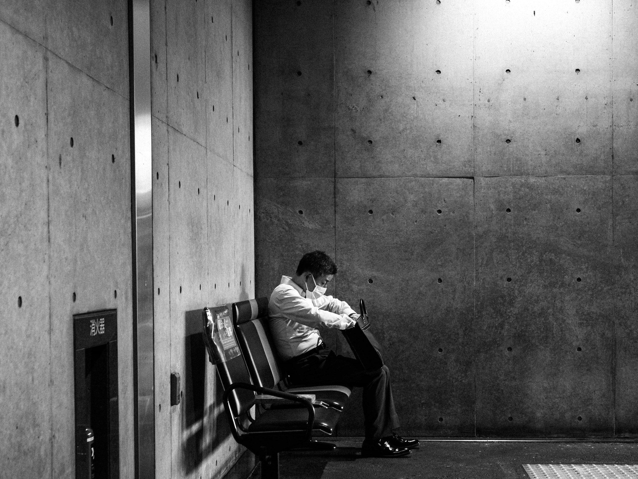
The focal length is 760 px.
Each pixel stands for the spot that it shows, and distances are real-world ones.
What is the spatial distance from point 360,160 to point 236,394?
8.44 ft

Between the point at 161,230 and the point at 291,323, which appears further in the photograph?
the point at 291,323

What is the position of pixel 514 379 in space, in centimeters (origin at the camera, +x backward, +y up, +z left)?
(-593, -112, -156)

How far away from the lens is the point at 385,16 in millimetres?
6165

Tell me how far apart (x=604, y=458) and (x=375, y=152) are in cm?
290

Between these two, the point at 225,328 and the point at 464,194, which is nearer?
the point at 225,328

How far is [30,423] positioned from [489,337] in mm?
4194

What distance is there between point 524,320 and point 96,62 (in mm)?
4059

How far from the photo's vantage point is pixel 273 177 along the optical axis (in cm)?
616

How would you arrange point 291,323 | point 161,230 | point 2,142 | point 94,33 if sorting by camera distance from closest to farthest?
point 2,142 → point 94,33 → point 161,230 → point 291,323

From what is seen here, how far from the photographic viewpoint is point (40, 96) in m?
2.58

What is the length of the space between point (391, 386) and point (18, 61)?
4.25 metres

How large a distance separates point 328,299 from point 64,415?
9.58 feet

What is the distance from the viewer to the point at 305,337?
5.33m

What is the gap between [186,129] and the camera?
4.10 m

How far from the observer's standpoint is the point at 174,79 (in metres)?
3.94

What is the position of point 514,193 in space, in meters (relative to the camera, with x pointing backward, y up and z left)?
(-6.01, 0.37, -1.57)

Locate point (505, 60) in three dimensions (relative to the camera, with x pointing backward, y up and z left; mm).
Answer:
(-6070, 1433, -1501)

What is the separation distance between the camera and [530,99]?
6.03m

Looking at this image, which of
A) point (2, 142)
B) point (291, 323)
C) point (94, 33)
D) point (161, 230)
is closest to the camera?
point (2, 142)

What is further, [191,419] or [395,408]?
[395,408]

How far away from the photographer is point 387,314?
238 inches

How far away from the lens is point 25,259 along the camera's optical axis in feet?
8.01
